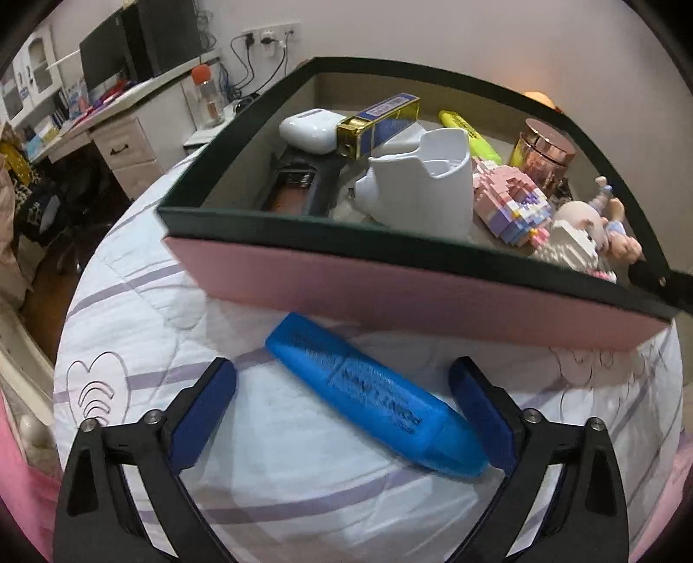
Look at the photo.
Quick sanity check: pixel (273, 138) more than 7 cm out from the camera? Yes
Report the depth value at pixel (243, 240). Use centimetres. 8.1 cm
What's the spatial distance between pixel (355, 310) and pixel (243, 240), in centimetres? 4.9 cm
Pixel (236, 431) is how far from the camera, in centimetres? 9.0 cm
